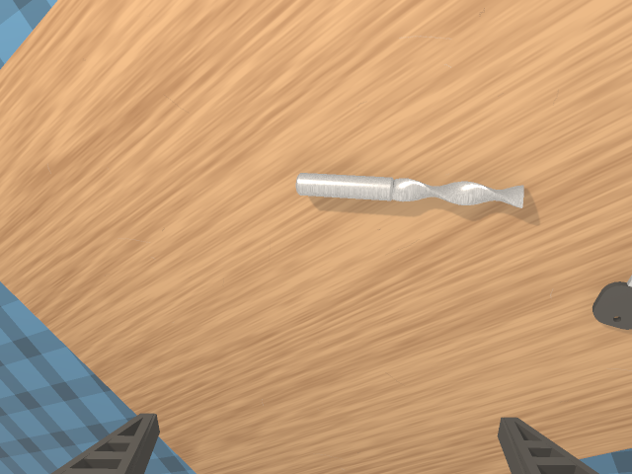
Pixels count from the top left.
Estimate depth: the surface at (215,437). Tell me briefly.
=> Around 433 millimetres.
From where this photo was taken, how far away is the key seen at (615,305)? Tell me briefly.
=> About 279 millimetres from the camera.
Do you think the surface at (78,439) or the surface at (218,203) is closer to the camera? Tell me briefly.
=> The surface at (218,203).
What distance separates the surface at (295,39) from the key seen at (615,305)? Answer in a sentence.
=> I get 218 millimetres.
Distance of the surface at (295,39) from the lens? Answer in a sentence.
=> Its depth is about 255 millimetres.
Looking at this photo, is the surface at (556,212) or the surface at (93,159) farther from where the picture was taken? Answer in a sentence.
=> The surface at (93,159), it's more distant.
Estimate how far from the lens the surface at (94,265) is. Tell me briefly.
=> Looks like 368 millimetres.
